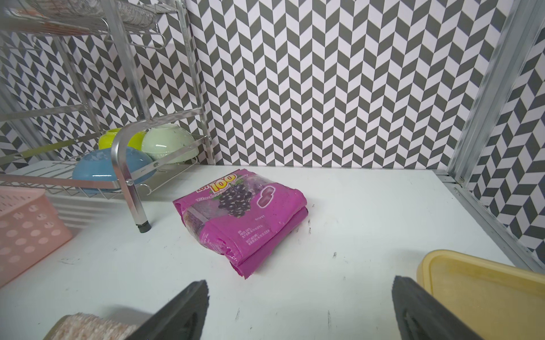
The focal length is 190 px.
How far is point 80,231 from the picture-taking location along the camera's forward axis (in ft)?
1.04

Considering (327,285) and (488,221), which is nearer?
(327,285)

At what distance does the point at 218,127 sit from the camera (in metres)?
0.48

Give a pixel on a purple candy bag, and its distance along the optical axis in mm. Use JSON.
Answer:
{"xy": [242, 215], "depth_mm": 252}

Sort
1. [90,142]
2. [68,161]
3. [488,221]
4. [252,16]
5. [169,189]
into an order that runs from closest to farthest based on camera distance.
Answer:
1. [488,221]
2. [252,16]
3. [169,189]
4. [90,142]
5. [68,161]

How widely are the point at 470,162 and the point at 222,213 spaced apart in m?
0.50

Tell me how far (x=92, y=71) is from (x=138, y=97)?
0.34 m

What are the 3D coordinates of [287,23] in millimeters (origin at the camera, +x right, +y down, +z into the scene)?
(10, -274, 366)

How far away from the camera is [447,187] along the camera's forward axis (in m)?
0.40

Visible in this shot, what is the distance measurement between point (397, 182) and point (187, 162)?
0.51 m

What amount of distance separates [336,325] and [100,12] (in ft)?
1.57

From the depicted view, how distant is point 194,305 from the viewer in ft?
0.25

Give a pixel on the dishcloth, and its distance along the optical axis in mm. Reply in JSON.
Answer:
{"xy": [88, 327], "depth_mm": 169}

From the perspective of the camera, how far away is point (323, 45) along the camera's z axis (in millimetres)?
372

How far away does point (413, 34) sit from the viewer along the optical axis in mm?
342

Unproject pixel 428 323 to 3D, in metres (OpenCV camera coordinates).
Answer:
(0.048, 0.045, 0.063)

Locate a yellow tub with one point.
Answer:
[486,294]

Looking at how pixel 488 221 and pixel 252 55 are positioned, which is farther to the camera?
pixel 252 55

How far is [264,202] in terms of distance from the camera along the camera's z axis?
27.3 cm

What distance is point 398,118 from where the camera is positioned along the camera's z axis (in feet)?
1.33
